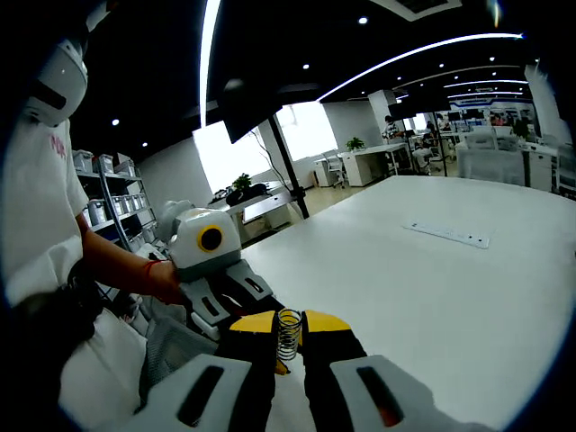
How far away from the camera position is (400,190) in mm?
832

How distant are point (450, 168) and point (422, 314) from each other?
456.2 centimetres

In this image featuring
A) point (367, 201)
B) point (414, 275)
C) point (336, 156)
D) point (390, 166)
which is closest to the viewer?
point (414, 275)

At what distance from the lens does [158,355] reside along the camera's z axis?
0.182 m

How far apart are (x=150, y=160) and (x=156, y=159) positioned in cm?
15.9

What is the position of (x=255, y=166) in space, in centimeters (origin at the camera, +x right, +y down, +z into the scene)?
(-89.4, -144.1, 454.4)

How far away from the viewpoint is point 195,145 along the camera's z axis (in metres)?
3.954

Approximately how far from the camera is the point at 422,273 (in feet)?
1.086

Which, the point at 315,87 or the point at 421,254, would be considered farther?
the point at 315,87

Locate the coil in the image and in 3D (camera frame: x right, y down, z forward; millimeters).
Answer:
(288, 332), at (-2, 66, 103)

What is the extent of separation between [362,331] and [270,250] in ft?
1.588

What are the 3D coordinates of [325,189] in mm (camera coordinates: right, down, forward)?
(886, -886, 4807)

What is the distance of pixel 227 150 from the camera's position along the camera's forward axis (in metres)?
4.231

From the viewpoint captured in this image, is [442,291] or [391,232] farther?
[391,232]

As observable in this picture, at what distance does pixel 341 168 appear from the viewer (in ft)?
14.111

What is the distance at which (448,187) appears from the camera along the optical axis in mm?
645

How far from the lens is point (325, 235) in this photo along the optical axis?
2.209 ft

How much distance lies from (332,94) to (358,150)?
7.939ft
